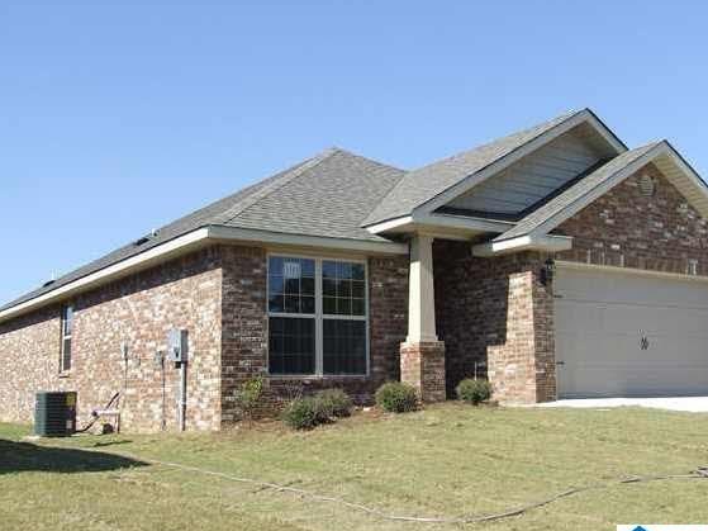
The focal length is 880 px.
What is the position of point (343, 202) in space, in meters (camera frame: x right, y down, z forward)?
(-0.22, -1.36, 18.81)

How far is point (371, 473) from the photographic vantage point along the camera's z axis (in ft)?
35.6

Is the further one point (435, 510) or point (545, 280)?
point (545, 280)

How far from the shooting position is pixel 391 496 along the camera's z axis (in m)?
9.53

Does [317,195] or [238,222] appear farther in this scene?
[317,195]

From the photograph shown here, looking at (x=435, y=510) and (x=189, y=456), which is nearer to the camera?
(x=435, y=510)

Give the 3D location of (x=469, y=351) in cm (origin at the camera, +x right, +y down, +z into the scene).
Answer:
(237, 177, 1801)

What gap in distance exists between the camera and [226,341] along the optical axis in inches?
609

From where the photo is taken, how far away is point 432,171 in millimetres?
20830

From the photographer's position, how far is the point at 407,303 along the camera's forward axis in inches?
697

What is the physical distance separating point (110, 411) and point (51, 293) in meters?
5.77

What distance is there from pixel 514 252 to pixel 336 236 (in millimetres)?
3517

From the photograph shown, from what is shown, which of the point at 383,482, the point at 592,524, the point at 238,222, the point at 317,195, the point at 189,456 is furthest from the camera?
the point at 317,195

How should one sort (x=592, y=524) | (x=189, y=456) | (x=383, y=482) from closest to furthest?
1. (x=592, y=524)
2. (x=383, y=482)
3. (x=189, y=456)

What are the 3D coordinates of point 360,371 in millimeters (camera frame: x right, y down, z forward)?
(124, 2086, 17157)

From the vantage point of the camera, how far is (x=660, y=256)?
19012 mm

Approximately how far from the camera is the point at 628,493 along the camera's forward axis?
29.7 feet

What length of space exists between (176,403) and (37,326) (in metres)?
12.4

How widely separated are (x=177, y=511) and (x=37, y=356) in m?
20.4

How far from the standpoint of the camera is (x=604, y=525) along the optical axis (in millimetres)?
7937

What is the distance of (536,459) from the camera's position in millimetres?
11072

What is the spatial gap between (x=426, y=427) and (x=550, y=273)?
4.61 metres

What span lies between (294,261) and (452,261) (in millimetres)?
3890
